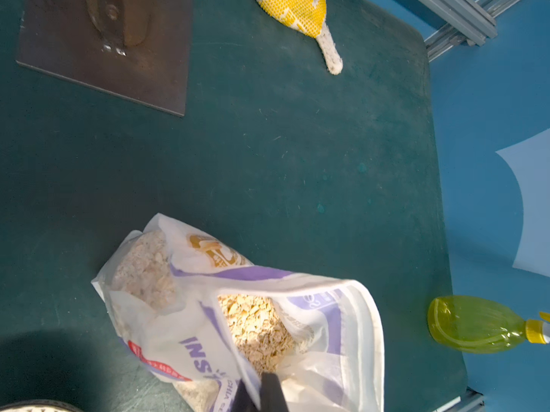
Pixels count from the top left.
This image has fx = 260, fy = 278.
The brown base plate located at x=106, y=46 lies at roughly 25.4 cm from the camera.
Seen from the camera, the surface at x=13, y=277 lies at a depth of 18.9 cm.
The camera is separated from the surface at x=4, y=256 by 18.9 cm.
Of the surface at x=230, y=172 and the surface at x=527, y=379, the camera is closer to the surface at x=230, y=172.
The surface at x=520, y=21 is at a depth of 48.8 cm.
